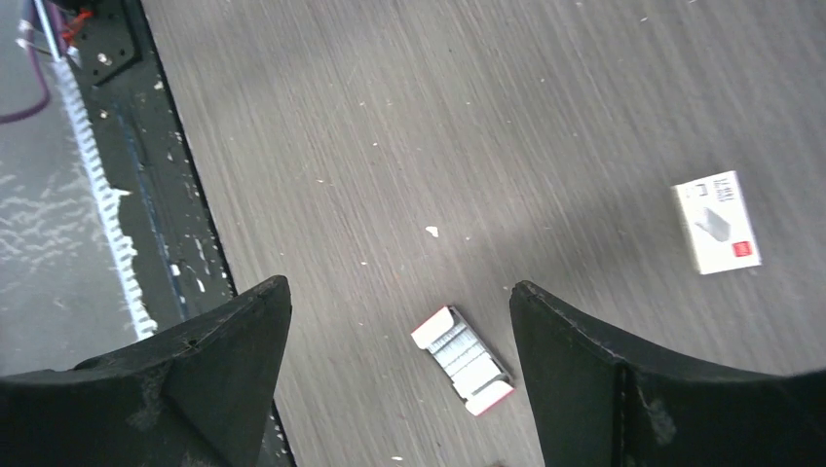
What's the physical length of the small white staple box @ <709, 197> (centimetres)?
5.6 centimetres
